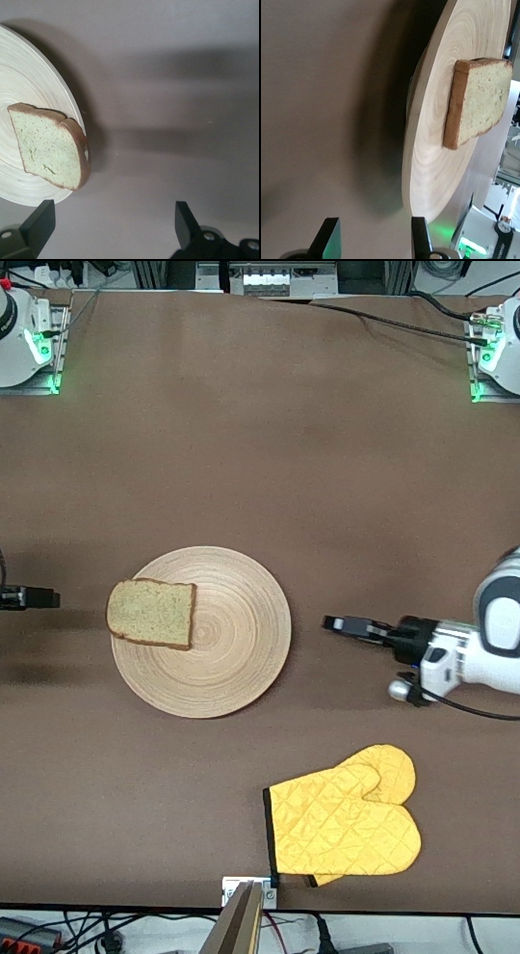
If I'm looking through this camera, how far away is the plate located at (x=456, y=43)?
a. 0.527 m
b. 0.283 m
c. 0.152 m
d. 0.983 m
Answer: b
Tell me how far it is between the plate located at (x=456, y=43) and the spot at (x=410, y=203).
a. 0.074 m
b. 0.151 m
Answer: b
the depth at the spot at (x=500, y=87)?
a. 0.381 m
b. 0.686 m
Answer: a
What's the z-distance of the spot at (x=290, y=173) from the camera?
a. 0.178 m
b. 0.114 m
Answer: a
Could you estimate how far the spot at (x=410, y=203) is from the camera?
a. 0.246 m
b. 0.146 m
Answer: a
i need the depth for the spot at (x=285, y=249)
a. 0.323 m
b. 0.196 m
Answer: b
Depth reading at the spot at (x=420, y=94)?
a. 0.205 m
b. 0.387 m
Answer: a
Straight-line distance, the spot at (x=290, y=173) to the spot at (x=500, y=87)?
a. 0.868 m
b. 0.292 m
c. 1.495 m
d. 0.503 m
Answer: b
